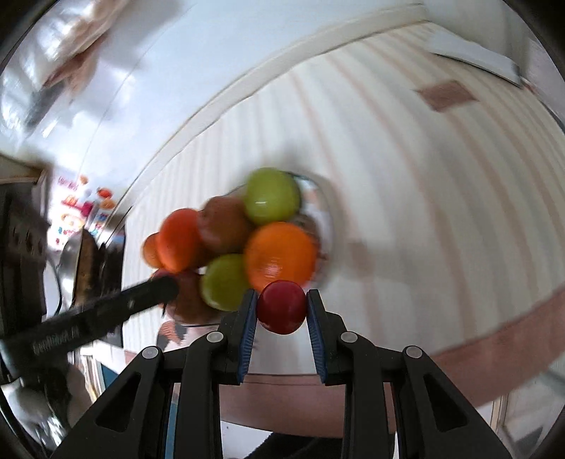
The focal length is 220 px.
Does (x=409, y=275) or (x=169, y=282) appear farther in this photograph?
(x=409, y=275)

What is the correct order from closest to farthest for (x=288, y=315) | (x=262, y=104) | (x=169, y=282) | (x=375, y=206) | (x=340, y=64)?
(x=288, y=315) < (x=169, y=282) < (x=375, y=206) < (x=340, y=64) < (x=262, y=104)

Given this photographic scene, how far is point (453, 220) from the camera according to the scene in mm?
145

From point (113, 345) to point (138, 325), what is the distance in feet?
0.923

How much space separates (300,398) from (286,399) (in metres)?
0.016

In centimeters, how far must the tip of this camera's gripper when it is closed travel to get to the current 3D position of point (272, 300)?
2.3

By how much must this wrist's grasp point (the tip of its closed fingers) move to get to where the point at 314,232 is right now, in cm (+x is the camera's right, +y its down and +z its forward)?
(3.0, -4.3, 7.0)

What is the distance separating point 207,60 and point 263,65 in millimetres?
110

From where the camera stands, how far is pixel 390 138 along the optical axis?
0.195m

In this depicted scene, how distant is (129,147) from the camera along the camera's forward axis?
16.54 inches

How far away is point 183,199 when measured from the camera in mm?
390

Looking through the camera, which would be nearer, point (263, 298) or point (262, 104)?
point (263, 298)

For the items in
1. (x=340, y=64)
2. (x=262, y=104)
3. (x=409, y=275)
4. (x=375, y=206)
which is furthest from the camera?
(x=262, y=104)

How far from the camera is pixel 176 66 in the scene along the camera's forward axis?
0.921 feet

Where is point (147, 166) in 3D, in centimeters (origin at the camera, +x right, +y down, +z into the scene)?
(-36.8, -20.1, 49.6)

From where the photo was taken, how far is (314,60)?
0.301m

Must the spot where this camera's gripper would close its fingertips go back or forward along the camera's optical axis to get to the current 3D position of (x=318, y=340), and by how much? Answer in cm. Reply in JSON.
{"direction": "back", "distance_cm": 5.1}

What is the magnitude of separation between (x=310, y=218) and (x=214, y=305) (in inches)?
5.01

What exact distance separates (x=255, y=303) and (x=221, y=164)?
0.300 m

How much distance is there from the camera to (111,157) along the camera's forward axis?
42.5 centimetres

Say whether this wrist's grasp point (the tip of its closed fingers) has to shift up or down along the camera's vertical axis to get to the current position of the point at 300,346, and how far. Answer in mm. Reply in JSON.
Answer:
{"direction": "down", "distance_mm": 67}

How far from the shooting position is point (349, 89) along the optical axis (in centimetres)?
24.1

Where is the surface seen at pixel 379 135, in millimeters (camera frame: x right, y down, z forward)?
(109, -114, 203)

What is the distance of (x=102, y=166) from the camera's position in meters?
0.435

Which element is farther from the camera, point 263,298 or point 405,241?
point 405,241

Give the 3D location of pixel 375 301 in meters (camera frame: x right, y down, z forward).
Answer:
(0.080, 0.053, 0.168)

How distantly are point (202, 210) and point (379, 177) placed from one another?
18.5cm
